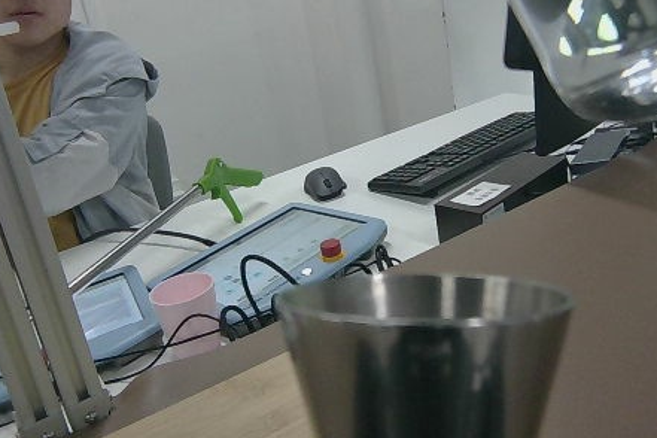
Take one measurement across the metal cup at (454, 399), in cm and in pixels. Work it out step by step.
Actual span ≈ 6.0 cm
Edges: (306, 399), (544, 399)
Span in the image = 544 − 306 = 238 px
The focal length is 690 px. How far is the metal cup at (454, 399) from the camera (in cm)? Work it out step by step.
Depth = focal length × actual span ÷ span in the image = 690 × 6.0 ÷ 238 = 17.4 cm
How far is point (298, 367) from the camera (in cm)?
17.8
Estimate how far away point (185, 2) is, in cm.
250.3
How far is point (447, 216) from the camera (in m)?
0.953
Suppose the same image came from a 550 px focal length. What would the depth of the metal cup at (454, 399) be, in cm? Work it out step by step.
Depth = focal length × actual span ÷ span in the image = 550 × 6.0 ÷ 238 = 13.9 cm
